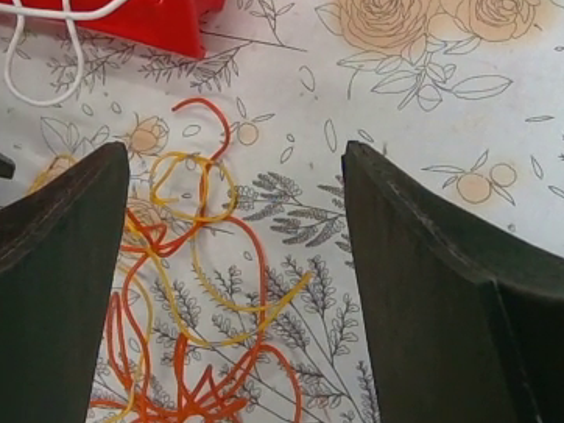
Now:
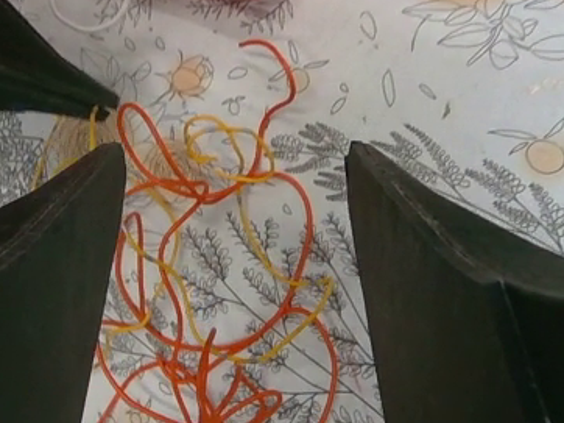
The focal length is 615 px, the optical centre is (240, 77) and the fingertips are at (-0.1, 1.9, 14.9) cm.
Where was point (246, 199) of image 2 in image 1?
[209, 249]
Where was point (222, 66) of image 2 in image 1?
[176, 125]
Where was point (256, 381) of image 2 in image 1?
[233, 422]
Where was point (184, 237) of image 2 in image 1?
[153, 291]
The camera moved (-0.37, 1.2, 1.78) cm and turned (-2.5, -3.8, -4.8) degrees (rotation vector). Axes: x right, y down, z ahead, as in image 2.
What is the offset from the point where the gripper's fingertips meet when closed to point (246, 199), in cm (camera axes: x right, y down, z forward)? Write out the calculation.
Match in image 1: (209, 249)
Lens distortion: small
With the camera's turn undone = (209, 249) rotated by (2.5, 3.8, 4.8) degrees = (237, 219)
Shift in y = 219 - 199 = 20 px
Pixels from centre = 219 - 77 = 142 px
Depth = (focal length × move down - pixels from centre × move ahead) / shift = (615 × 1.2 - 142 × 1.78) / 20 = (738 - 252.76) / 20 = 485.24 / 20 = 24.3 cm
Right of the camera = (x - centre x) × depth / focal length = (246 - 240) × 24.3 / 615 = 0.2 cm
Down from the camera = (y - centre y) × depth / focal length = (199 - 77) × 24.3 / 615 = 4.8 cm
Offset = (right, down, depth) - fingertips = (0.2, 4.8, 24.3) - (-0.1, 1.9, 14.9) = (0.3, 2.9, 9.4) cm
Between the fingers? no
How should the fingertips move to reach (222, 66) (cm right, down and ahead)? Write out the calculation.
Match in image 1: (176, 125)
Lens distortion: small
With the camera's turn undone = (176, 125) rotated by (2.5, 3.8, 4.8) degrees = (214, 94)
Shift in y = 94 - 66 = 28 px
Pixels from centre = 94 - 77 = 17 px
Depth = (focal length × move down - pixels from centre × move ahead) / shift = (615 × 1.2 - 17 × 1.78) / 28 = (738 - 30.26) / 28 = 707.74 / 28 = 25.3 cm
Right of the camera = (x - centre x) × depth / focal length = (222 - 240) × 25.3 / 615 = -0.7 cm
Down from the camera = (y - centre y) × depth / focal length = (66 - 77) × 25.3 / 615 = -0.5 cm
Offset = (right, down, depth) - fingertips = (-0.7, -0.5, 25.3) - (-0.1, 1.9, 14.9) = (-0.6, -2.4, 10.4) cm
Between the fingers? no
